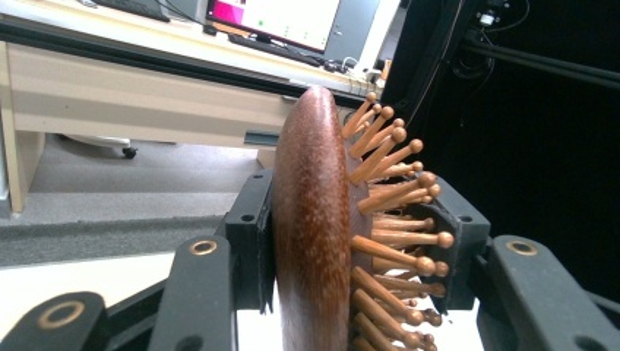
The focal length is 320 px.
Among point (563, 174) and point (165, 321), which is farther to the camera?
point (563, 174)

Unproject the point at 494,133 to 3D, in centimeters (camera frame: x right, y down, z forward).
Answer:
(72.0, -16.4, 123.4)

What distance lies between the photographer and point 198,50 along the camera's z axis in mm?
1112

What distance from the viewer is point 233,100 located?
1299 mm

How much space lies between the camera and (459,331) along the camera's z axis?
395mm

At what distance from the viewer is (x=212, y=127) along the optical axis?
1.33 metres

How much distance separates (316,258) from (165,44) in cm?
119.1

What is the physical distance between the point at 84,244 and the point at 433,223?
1323 millimetres

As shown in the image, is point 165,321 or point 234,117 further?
point 234,117

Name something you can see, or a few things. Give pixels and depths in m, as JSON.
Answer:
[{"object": "brush", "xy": [315, 236], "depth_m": 0.068}, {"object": "monitor", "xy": [280, 19], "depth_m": 1.523}]

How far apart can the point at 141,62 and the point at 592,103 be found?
1.30 m

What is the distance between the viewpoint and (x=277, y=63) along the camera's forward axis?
128.2cm

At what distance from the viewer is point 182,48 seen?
1086 millimetres

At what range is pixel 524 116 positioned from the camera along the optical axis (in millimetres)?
1139

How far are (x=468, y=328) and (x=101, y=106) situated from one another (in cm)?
124.7

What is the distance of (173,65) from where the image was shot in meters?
0.84

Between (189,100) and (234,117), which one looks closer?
(189,100)

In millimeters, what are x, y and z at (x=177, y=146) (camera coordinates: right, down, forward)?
(-806, -174, 1916)
